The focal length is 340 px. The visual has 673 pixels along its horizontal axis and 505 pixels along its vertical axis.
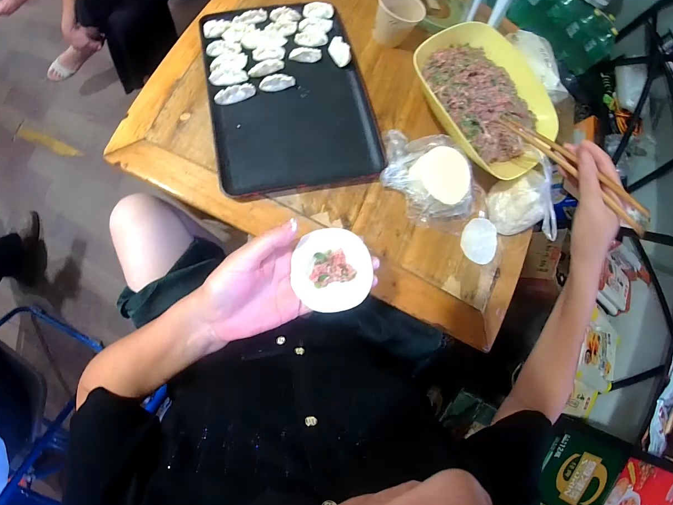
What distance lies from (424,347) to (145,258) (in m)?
0.49

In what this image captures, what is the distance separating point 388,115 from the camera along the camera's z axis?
48.7 centimetres

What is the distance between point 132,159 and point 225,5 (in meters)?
0.32

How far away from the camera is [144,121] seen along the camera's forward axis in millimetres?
411

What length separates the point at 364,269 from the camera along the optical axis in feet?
1.03

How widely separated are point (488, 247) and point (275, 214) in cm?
33.5

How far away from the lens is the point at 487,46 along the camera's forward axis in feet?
1.54

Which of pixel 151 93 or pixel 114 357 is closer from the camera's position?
pixel 114 357

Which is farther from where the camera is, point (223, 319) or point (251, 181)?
point (251, 181)

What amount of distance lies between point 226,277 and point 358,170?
26.3cm

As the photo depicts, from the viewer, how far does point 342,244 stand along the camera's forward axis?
0.32 metres

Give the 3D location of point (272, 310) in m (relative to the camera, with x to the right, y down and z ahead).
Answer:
(-0.057, 0.053, 0.305)

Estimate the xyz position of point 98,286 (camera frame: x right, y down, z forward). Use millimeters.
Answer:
(-777, 118, 927)

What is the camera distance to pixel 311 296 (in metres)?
0.31

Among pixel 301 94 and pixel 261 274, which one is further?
pixel 301 94

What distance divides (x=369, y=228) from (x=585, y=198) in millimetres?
288

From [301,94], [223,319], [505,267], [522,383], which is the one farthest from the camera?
[505,267]

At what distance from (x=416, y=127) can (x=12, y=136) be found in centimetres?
151.1

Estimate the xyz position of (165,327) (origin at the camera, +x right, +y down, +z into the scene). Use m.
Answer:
(-0.158, 0.072, 0.286)

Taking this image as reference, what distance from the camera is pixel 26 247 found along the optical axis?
32.22 inches

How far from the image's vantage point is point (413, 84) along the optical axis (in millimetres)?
501

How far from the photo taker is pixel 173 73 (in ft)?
1.38

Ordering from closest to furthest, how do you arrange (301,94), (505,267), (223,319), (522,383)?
(223,319) < (522,383) < (301,94) < (505,267)
